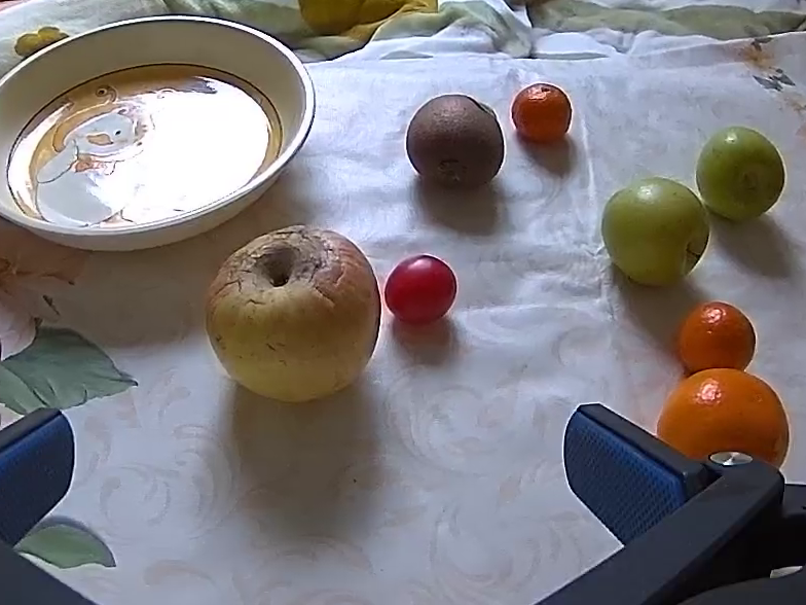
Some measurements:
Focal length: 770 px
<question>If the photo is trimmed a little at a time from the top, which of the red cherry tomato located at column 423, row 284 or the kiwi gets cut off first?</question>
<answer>The kiwi.</answer>
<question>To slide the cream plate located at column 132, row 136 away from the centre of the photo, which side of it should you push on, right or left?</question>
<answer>Right.</answer>
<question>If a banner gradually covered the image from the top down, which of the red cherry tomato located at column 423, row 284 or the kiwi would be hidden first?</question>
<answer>The kiwi.</answer>
